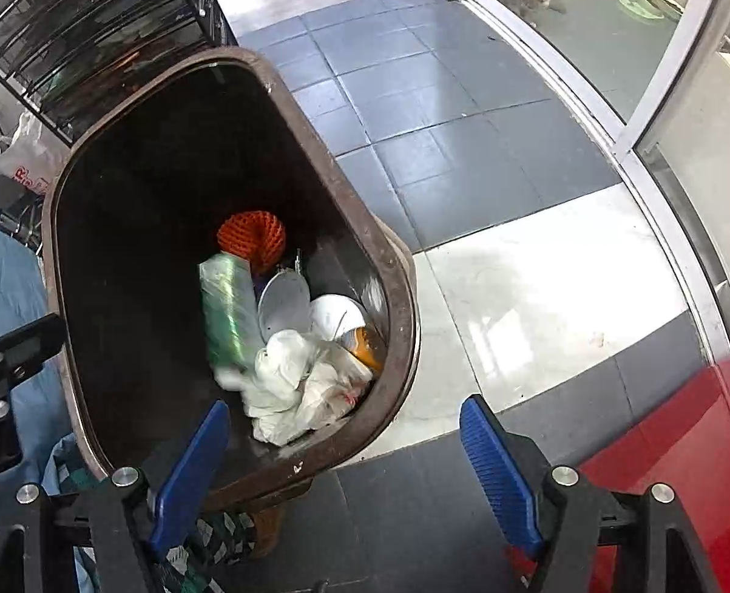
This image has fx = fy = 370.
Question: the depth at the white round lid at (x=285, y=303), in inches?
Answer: 17.2 in

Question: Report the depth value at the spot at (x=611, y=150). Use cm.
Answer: 73.7 cm

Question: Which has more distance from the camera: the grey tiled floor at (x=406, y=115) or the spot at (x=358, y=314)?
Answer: the grey tiled floor at (x=406, y=115)

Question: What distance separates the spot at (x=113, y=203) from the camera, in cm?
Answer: 27.7 cm

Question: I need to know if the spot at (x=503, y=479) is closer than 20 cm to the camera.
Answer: yes

